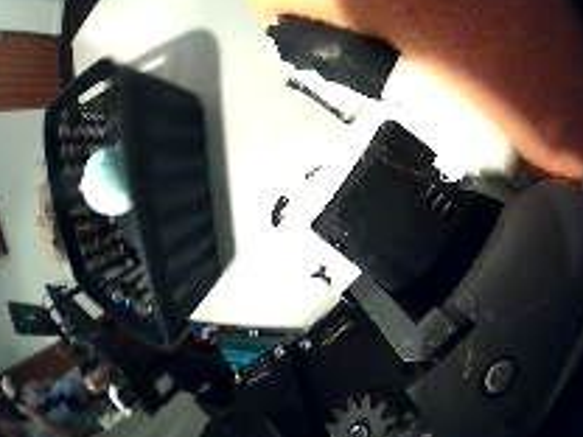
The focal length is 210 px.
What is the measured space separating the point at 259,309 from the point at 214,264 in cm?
10.4

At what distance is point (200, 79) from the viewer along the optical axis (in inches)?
9.01

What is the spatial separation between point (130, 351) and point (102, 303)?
607mm

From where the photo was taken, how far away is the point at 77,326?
612 millimetres

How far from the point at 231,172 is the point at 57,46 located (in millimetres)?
3667

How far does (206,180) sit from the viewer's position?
26.6 cm

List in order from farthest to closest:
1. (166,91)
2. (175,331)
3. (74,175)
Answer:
1. (74,175)
2. (175,331)
3. (166,91)

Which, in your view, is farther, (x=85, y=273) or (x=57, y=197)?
(x=85, y=273)

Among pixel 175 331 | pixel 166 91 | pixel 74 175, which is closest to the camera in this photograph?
pixel 166 91

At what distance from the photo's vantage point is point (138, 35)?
0.21 metres

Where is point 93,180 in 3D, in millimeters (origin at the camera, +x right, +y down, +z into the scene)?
(-281, -45, 214)

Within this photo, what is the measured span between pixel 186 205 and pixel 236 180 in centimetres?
7.5

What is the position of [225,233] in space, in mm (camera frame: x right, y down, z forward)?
(-94, 25, 300)

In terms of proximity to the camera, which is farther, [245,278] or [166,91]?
[245,278]

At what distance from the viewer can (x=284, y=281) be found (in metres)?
0.30

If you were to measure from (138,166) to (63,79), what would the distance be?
331.9 cm

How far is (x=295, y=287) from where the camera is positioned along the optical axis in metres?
0.30

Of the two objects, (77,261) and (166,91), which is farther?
(77,261)

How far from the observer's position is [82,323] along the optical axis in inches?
25.48

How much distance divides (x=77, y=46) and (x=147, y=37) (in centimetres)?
35.9

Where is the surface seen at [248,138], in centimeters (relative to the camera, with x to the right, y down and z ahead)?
(-5.1, -9.8, 24.4)

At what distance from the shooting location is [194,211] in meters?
0.25

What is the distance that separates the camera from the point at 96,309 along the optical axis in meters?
1.67
